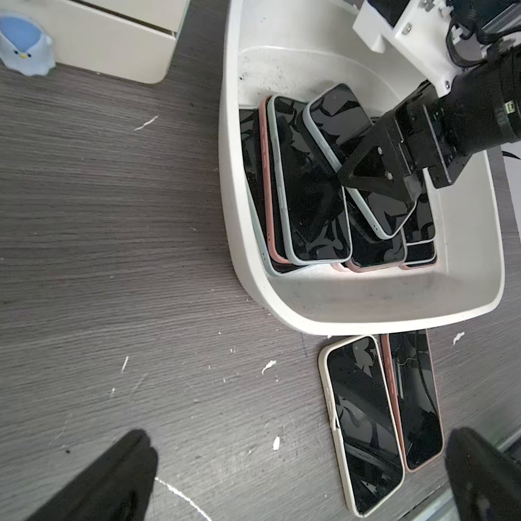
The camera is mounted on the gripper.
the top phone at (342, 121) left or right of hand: Right.
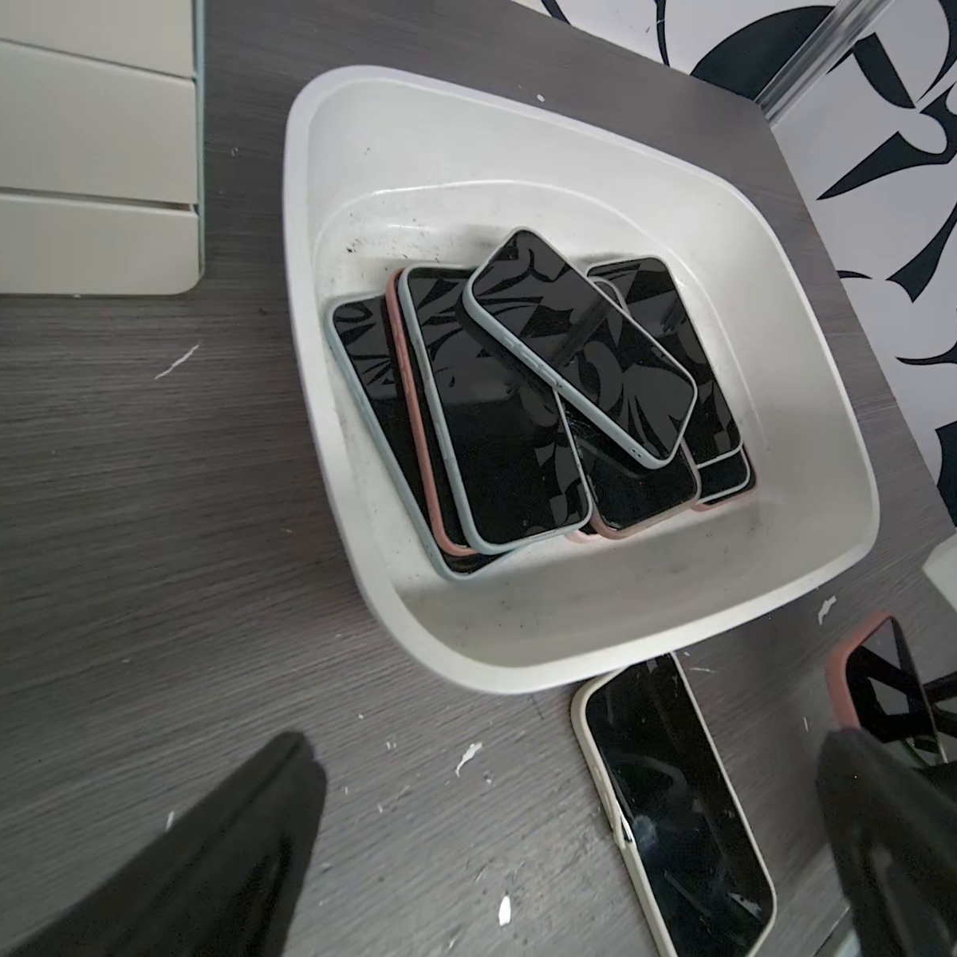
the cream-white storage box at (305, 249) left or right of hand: Left.
